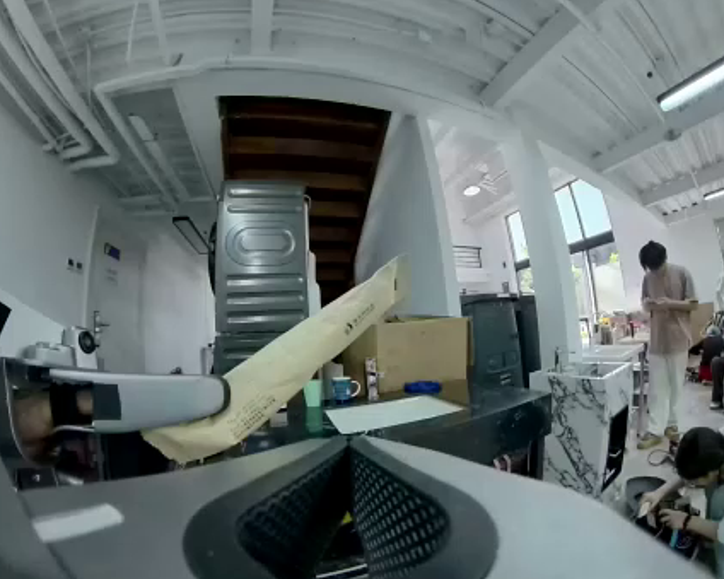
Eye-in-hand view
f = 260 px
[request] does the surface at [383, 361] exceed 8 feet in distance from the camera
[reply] No
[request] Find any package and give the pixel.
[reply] [280, 361]
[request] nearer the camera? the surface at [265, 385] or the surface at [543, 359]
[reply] The surface at [265, 385]
